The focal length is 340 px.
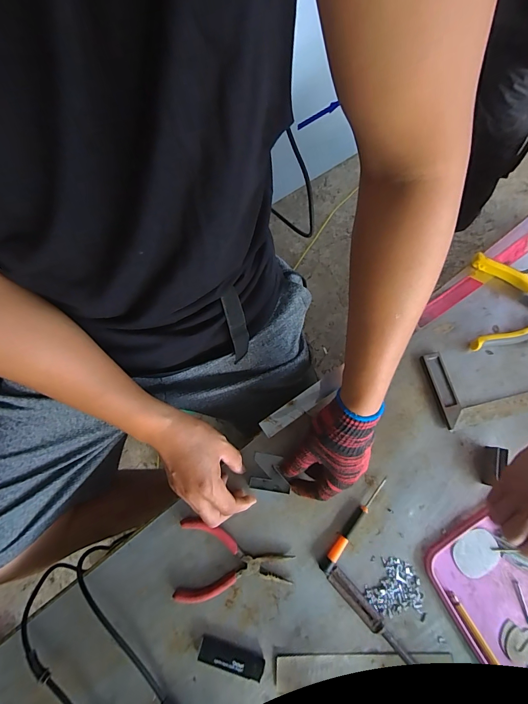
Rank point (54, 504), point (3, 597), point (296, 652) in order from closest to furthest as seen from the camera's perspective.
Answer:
point (296, 652), point (54, 504), point (3, 597)

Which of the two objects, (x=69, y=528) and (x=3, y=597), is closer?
(x=69, y=528)

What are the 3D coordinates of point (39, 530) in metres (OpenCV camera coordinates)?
(-0.310, 0.245, 0.471)

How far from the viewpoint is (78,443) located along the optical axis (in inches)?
18.73

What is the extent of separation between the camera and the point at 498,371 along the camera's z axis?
52.3 centimetres

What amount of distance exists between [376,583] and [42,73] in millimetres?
566

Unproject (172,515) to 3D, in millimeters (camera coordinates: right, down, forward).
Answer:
(-121, 217, 456)

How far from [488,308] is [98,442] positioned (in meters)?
0.63

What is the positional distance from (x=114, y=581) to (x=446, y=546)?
0.43 m

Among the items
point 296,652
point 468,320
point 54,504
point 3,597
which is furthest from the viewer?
point 3,597

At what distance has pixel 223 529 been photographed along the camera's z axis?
0.44 m

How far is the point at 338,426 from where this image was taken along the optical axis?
37.7cm

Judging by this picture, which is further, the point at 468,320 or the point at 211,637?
the point at 468,320

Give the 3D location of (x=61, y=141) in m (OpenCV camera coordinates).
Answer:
(-0.110, -0.114, 0.186)

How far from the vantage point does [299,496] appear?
1.530ft

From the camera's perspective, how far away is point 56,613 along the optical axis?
0.43m

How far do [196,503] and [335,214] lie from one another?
1.37 metres

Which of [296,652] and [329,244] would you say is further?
[329,244]

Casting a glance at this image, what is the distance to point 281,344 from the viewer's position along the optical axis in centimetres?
50.3

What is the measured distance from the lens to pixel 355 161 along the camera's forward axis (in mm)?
1480

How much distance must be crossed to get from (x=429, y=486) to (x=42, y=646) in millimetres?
524

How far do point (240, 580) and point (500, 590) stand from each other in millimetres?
336

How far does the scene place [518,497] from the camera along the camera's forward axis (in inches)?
14.82
